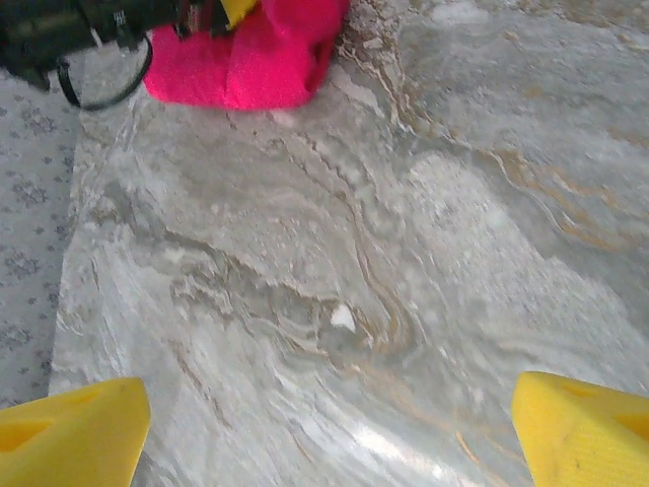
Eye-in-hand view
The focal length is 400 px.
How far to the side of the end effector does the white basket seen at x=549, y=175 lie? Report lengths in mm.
I don't see a white basket.
